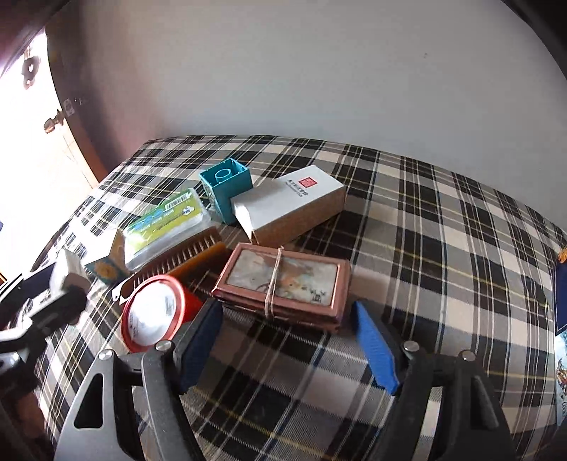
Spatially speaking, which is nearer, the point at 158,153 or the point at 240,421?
the point at 240,421

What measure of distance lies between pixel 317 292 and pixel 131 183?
319mm

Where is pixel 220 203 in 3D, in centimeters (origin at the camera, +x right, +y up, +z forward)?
(-4.8, 3.0, 15.4)

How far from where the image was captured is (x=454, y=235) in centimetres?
14.3

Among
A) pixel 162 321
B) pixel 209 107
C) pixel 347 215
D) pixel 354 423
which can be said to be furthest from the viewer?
pixel 209 107

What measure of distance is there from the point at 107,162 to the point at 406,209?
0.963 meters

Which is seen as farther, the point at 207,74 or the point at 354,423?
the point at 207,74

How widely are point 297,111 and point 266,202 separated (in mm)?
183

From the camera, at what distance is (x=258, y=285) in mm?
117

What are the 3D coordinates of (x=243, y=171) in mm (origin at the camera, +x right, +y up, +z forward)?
(-32, 55, 156)

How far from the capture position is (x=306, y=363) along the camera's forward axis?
10.4cm

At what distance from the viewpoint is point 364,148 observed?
0.774 ft

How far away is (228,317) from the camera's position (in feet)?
0.412

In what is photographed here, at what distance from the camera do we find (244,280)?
0.393ft

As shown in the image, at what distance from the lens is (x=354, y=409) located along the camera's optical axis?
8.4 cm

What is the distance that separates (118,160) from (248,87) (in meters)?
0.620

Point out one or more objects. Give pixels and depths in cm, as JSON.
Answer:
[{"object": "brown box", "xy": [284, 280], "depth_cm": 11.7}]

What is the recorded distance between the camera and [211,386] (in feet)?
0.324
